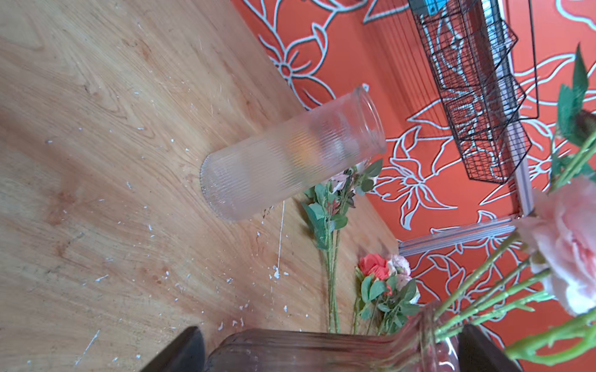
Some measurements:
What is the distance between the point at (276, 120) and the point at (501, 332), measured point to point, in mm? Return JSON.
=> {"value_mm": 748}
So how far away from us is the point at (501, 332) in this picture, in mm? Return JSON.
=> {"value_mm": 700}
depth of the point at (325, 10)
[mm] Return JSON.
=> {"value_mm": 522}
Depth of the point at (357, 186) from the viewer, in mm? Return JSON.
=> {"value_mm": 639}
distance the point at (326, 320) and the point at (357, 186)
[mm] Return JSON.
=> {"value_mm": 277}
